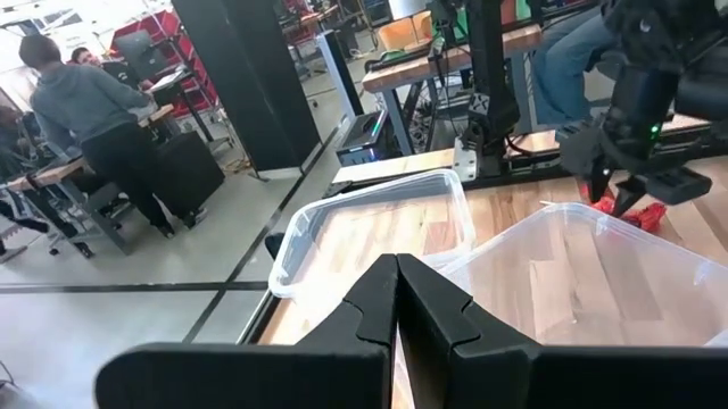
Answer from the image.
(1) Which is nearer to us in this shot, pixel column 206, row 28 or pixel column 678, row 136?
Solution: pixel column 678, row 136
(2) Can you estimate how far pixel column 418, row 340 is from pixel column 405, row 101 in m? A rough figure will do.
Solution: 2.1
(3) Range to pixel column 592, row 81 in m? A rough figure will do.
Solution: 2.1
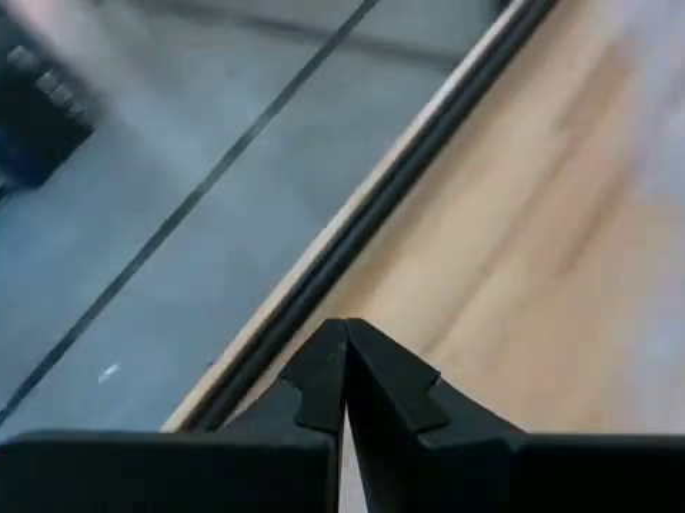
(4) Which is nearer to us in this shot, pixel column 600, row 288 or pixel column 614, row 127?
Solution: pixel column 600, row 288
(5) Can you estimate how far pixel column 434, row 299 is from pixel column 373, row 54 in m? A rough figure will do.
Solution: 1.8
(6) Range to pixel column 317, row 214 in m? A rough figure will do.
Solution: 1.6
